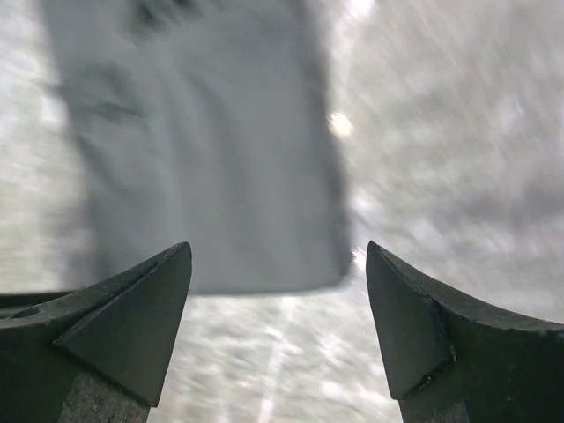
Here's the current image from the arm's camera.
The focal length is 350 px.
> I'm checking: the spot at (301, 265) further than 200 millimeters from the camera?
yes
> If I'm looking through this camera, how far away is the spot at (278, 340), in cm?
Approximately 26.5 centimeters.
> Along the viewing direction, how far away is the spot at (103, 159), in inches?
Estimated at 11.7 inches.
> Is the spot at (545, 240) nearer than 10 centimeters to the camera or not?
no
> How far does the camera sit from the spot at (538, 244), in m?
Its depth is about 0.189 meters.
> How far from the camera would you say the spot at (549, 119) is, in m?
0.176 meters or so.
